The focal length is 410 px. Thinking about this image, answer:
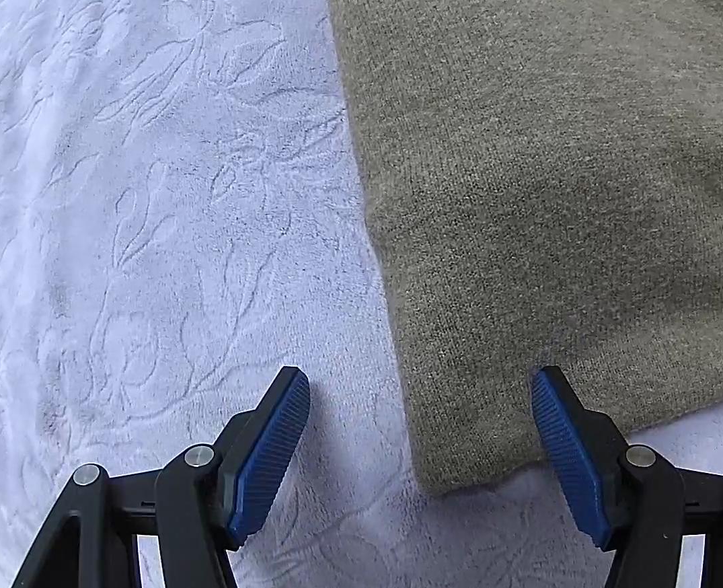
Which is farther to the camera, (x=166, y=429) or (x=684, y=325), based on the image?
(x=166, y=429)

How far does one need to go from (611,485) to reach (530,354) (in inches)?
2.13

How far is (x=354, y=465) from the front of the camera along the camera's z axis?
0.124 m

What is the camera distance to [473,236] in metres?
0.110

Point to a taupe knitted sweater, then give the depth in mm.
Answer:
(585, 142), 98 mm

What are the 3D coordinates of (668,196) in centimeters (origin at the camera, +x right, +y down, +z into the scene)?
(9.0, -2.8, 9.5)

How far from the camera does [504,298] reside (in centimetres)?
11.1

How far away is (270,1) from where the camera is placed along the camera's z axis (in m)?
0.163

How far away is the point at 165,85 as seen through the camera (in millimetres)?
163

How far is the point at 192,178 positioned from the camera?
150mm

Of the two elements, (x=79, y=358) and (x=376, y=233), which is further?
(x=79, y=358)

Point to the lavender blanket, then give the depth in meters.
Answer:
(113,142), 0.163 meters

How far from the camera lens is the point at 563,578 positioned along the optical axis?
4.13 inches

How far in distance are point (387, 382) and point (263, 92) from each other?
121mm

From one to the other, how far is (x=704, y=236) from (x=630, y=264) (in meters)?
0.030

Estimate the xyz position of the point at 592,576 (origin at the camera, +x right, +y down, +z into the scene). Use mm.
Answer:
(75, 102, 103)

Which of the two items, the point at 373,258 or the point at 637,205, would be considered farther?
the point at 373,258

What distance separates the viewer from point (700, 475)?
0.059 metres

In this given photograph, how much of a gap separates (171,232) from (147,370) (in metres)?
0.053
